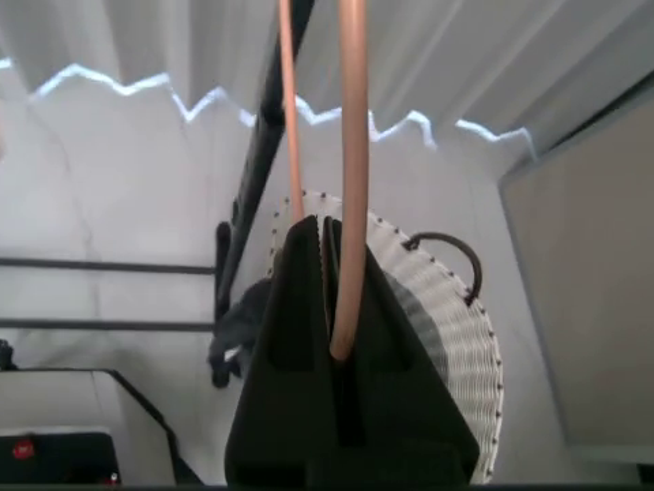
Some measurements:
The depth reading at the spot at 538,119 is 58.4 inches.
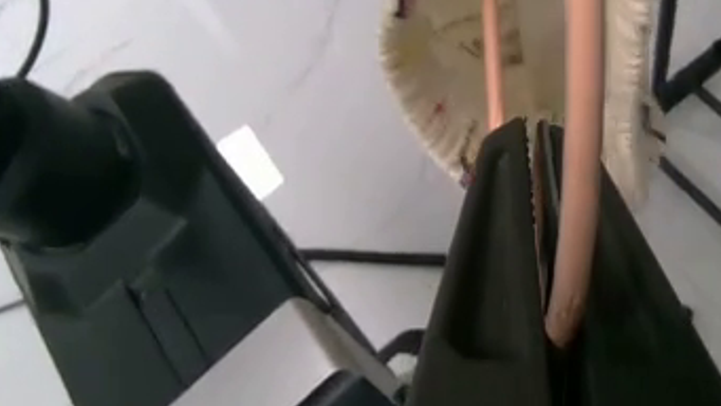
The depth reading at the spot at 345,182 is 48.8 inches.
